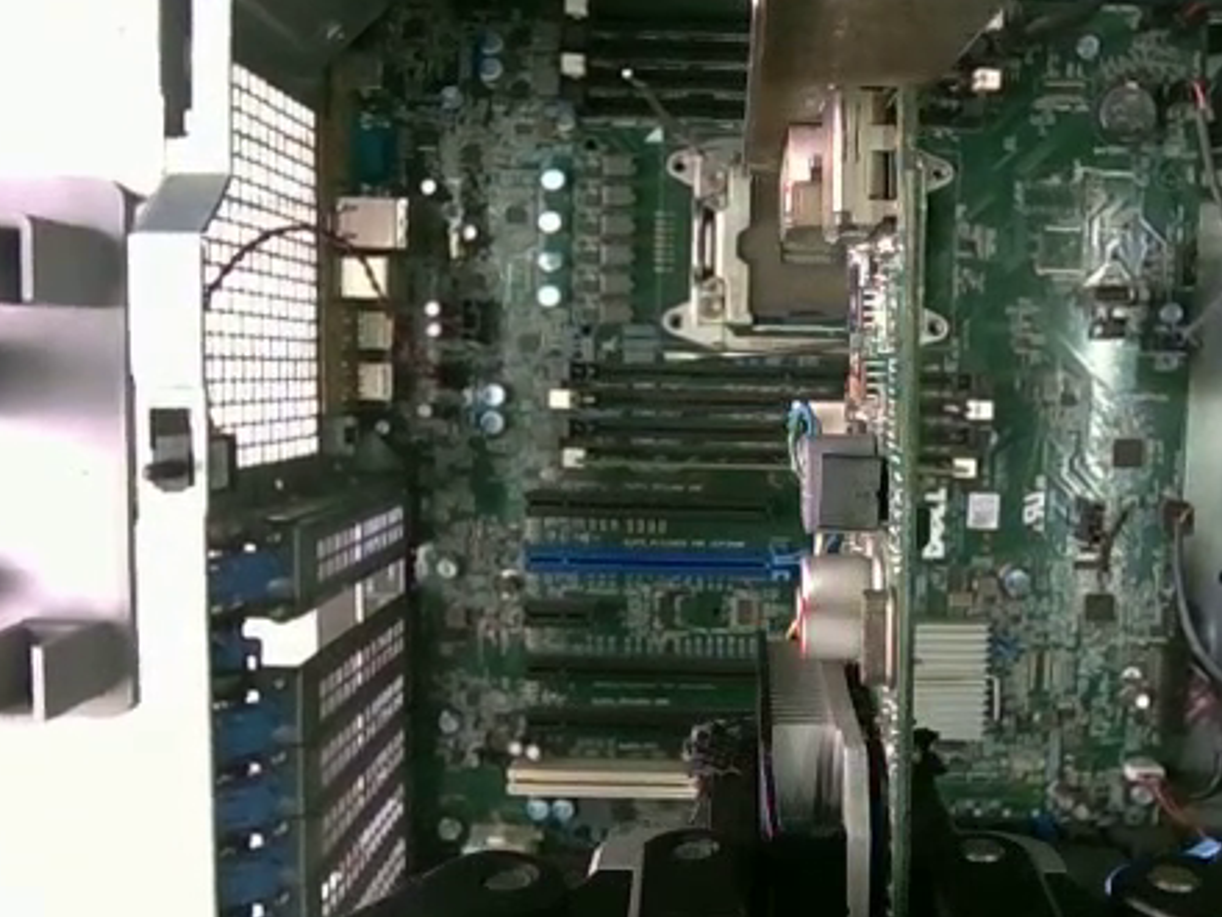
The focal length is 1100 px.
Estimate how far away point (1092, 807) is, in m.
0.417
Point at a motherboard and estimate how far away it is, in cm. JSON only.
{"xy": [554, 365], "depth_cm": 40.0}
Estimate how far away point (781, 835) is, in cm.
11.9
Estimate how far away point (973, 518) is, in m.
0.407
